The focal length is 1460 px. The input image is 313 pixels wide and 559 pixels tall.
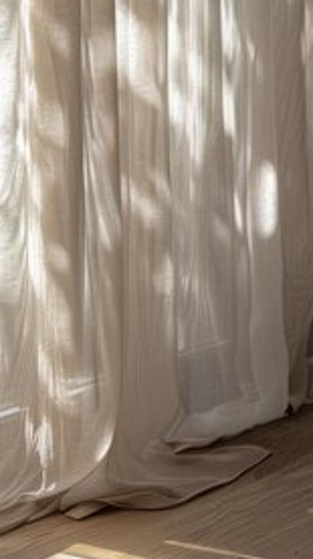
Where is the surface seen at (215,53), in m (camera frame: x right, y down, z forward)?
(0.12, -0.47, 3.03)

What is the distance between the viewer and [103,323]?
8.66ft

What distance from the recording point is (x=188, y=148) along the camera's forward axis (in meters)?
3.00

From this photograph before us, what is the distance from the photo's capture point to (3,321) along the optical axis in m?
2.53

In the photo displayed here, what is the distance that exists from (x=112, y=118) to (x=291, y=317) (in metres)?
0.92

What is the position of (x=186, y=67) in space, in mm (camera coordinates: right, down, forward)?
(62, -436, 2982)

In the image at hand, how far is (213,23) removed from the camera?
3.02 m

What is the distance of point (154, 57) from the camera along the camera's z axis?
2762 millimetres

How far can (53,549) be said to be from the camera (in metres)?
2.44

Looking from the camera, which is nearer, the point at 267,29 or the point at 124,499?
the point at 124,499

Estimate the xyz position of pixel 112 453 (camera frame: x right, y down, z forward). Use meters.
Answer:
(-0.08, 0.32, 2.68)

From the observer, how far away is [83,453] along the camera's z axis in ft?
8.73

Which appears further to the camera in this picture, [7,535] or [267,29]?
[267,29]

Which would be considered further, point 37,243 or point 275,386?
point 275,386

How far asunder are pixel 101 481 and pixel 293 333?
847 mm

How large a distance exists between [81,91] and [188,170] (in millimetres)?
500

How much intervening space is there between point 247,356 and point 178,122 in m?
0.55

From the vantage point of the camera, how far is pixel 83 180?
2570 millimetres

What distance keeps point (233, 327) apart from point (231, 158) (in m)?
0.36

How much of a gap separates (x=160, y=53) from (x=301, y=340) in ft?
2.91

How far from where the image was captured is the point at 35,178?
2.52 m
